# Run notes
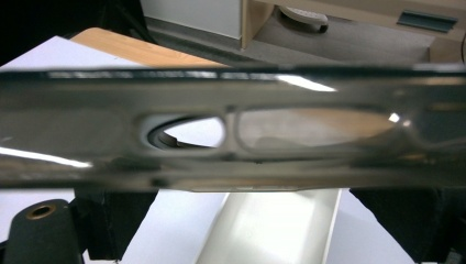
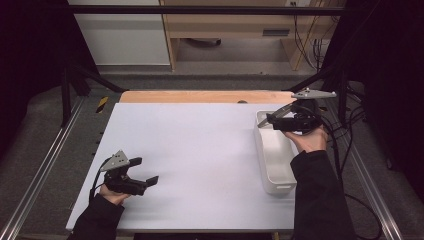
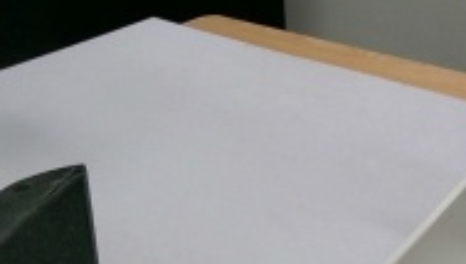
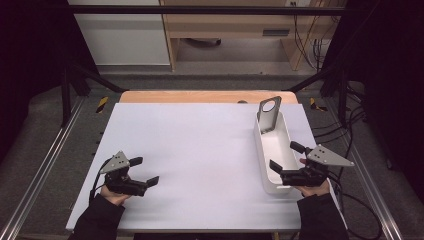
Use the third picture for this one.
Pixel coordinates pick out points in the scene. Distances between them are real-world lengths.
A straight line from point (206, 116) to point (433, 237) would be 0.32 m long.
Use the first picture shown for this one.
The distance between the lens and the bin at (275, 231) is 0.29 m.
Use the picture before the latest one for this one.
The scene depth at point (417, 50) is 1.61 m.
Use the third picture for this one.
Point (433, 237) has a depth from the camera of 0.19 m.
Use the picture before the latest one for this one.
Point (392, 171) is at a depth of 0.37 m.
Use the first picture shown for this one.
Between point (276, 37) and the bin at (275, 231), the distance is 1.60 m.
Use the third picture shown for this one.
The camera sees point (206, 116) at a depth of 0.49 m.
